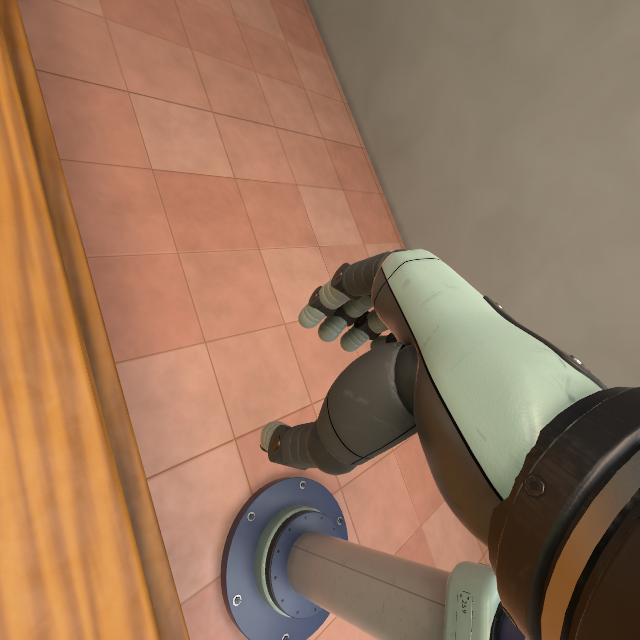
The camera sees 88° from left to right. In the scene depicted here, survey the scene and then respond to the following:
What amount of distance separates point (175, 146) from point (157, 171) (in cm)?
17.0

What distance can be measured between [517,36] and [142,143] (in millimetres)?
1771

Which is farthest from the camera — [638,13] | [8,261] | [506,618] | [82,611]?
[638,13]

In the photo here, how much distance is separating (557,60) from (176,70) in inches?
67.58

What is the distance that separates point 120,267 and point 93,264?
76 mm

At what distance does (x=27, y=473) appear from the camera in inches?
12.11

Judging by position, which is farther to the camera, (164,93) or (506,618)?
(164,93)

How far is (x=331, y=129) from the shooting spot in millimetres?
2127

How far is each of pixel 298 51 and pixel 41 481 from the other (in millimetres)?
2680

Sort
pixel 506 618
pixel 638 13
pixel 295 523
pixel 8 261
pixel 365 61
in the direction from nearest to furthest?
1. pixel 8 261
2. pixel 506 618
3. pixel 295 523
4. pixel 638 13
5. pixel 365 61

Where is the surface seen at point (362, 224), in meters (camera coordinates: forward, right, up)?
(2.009, 0.258, 0.579)

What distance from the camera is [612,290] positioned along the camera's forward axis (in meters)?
1.473

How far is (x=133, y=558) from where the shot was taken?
334 millimetres

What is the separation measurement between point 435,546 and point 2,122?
197.7 cm

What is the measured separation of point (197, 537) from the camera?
1.013 m

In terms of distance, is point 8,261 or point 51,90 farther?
point 51,90

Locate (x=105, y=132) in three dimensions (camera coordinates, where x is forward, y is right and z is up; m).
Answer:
(1.236, -0.800, 0.699)

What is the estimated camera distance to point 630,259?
1412 millimetres

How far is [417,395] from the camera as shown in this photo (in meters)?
0.088

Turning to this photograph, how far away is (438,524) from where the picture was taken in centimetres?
161.8

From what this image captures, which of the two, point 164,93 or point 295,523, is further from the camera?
point 164,93

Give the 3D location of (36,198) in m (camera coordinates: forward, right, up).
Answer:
(0.380, -0.325, 0.139)

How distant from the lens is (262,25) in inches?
80.00
